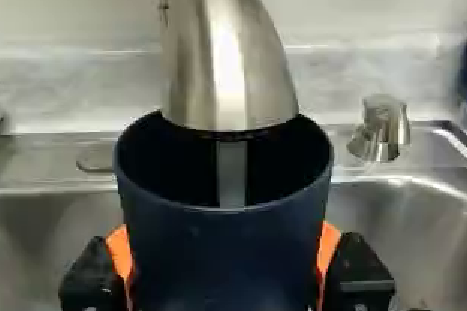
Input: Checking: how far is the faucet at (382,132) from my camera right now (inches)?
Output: 14.2 in
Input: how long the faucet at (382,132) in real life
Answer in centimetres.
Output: 6.8 cm
